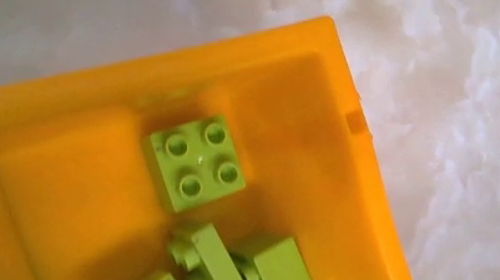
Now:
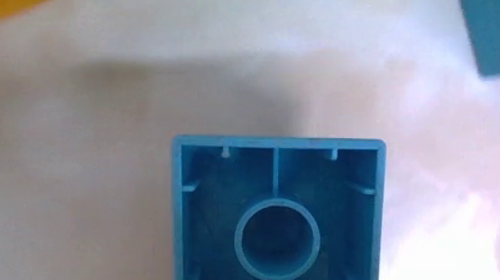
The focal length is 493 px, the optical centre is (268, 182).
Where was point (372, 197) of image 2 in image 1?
moved
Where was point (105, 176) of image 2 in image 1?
out of view
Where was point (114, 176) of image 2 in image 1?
out of view
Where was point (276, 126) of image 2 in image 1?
out of view
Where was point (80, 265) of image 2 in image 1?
out of view
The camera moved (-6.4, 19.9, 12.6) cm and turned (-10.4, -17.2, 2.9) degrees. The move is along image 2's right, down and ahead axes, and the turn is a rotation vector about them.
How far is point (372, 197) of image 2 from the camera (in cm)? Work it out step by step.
Match in image 1: it moved, so can't triangulate
Depth ≈ 7.5 cm
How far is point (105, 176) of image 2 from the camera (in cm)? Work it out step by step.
Match in image 1: out of view, so can't triangulate
Depth ≈ 10.1 cm
